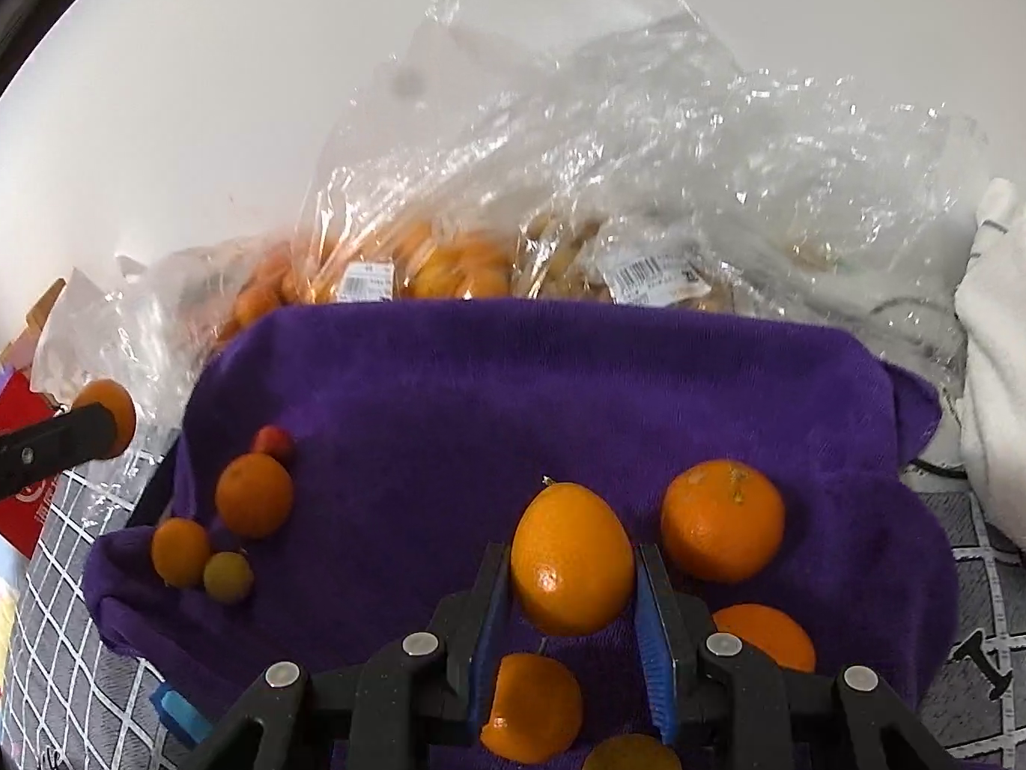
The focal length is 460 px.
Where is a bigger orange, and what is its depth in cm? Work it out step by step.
Location: (572, 553)
Endpoints: (511, 559), (633, 559)
Size in the image = 633 - 511 = 122 px
Physical size: about 3.0 cm
Depth = focal length * physical size / size in the image = 460 * 3.0 / 122 = 11.3 cm
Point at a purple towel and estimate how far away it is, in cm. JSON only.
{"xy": [427, 419], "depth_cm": 20.9}
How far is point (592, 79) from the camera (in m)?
0.216
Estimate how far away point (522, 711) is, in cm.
10.4
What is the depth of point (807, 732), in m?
0.062
